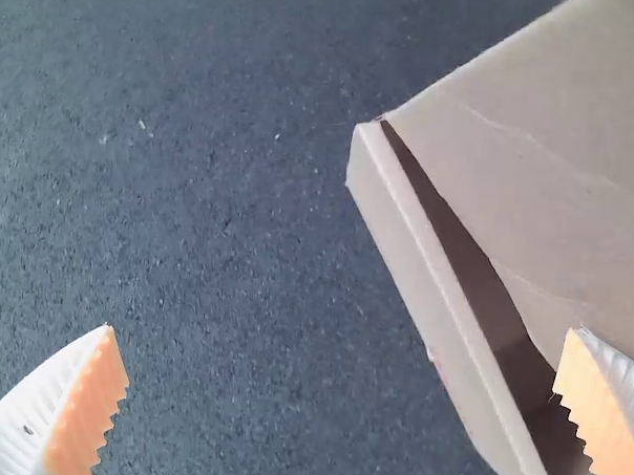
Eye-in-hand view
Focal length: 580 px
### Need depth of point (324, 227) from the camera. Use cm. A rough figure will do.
24

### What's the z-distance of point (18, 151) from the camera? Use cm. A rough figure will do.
24

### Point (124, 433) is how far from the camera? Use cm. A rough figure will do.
23

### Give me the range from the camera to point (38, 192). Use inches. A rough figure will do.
9

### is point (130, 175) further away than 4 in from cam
Yes

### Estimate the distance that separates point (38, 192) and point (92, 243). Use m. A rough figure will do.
0.04

